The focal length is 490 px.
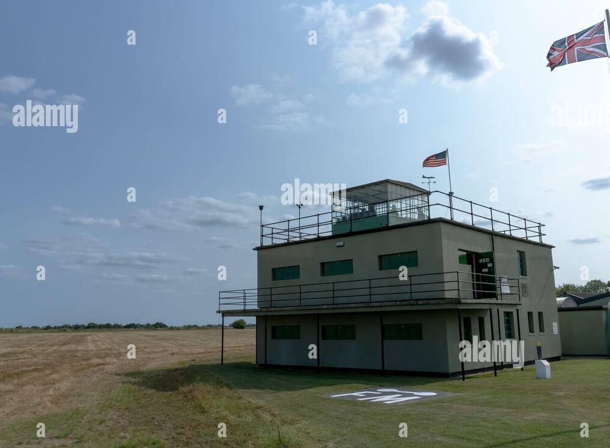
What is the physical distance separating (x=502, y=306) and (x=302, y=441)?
17.6 meters

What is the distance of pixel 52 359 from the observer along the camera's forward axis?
126ft

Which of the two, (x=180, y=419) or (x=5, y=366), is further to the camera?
(x=5, y=366)

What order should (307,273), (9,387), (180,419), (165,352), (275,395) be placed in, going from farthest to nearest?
(165,352), (307,273), (9,387), (275,395), (180,419)

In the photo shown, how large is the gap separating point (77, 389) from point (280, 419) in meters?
12.2

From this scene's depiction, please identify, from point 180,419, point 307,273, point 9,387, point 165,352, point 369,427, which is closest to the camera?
point 369,427

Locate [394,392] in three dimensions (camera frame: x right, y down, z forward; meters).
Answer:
(3.25, 6.11, 17.81)

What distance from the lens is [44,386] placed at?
22.3 metres

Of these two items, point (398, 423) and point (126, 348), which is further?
point (126, 348)

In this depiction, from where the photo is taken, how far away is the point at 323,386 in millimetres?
19937

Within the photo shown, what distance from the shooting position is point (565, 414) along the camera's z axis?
1256 cm

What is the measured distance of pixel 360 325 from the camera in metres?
25.1

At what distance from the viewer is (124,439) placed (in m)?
11.3

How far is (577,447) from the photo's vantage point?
920 cm

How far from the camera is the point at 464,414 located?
1283 centimetres

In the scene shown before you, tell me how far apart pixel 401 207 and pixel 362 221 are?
7.50 ft

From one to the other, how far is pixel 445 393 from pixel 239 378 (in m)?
10.6

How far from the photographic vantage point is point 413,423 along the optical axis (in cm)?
1178

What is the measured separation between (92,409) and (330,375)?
1178cm

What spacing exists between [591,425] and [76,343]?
6355cm

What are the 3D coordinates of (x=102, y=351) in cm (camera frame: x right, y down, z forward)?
(-2021, 1271, 4966)

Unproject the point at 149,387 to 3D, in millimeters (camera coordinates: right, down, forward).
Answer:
(-6508, 6880, 20815)

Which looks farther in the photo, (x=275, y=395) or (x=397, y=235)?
(x=397, y=235)
